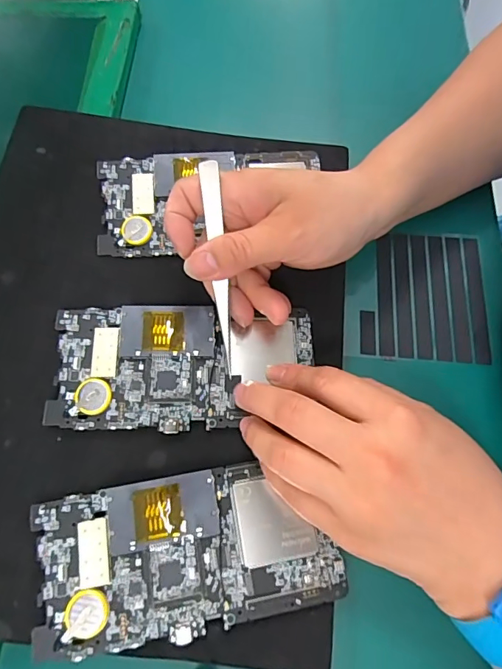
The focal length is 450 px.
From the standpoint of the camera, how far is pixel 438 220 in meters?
0.321

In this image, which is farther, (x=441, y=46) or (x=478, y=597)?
(x=441, y=46)

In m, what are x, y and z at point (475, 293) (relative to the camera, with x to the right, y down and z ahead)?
(0.154, -0.029, 0.316)

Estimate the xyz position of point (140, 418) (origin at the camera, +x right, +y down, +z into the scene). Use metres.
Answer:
(-0.064, 0.047, 0.264)

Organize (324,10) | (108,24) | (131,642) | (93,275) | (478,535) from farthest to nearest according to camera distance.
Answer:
(324,10) > (108,24) > (93,275) > (131,642) > (478,535)

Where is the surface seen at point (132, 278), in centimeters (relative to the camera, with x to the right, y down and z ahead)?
(-8.0, -3.8, 29.6)

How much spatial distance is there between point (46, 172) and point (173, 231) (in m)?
0.135

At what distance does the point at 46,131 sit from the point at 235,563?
0.311 meters

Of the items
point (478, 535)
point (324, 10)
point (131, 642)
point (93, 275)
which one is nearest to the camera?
point (478, 535)

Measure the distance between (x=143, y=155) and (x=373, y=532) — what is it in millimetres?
270

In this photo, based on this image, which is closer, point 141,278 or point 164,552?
point 164,552

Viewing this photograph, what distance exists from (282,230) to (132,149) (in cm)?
15.7

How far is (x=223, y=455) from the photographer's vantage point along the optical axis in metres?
0.265

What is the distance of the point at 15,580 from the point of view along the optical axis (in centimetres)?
24.0

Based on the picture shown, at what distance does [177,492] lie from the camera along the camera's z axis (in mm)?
251

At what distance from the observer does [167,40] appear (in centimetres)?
54.1

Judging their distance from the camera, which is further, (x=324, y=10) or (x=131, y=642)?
(x=324, y=10)

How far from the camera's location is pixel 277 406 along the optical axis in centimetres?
22.7

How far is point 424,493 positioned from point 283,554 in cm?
8.7

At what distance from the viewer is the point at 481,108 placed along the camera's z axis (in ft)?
0.902

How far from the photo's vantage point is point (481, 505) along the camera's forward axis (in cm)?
21.2

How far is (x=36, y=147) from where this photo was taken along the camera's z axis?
12.18 inches

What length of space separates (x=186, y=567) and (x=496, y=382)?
215 millimetres
